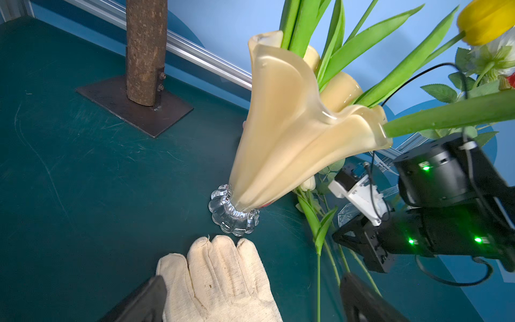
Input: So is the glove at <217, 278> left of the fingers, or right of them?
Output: Left
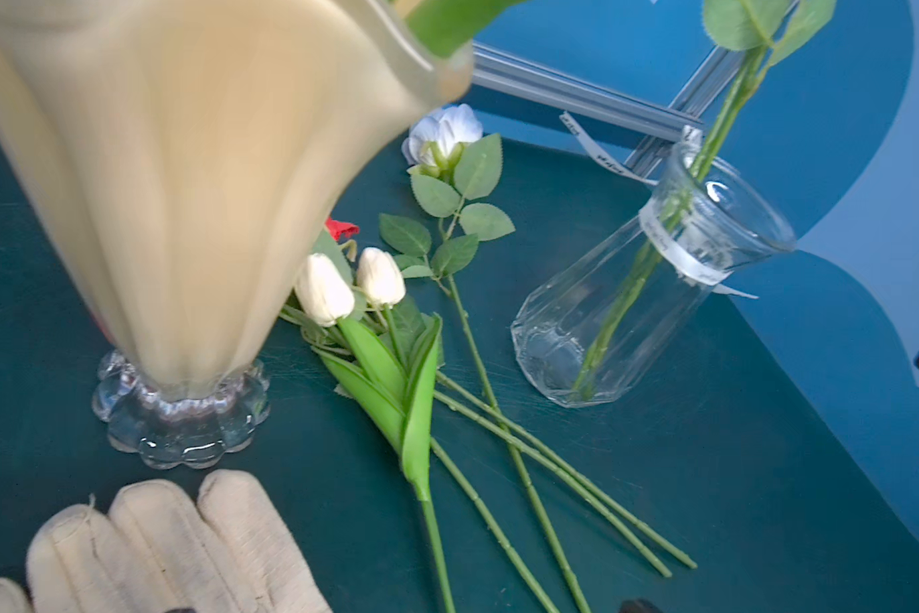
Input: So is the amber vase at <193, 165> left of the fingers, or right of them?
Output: Left
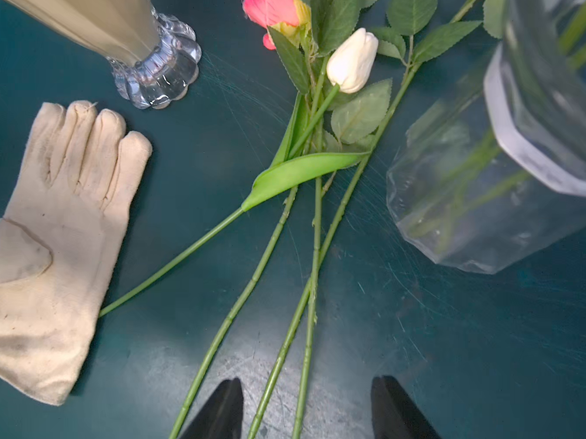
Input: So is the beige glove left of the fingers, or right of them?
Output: Left
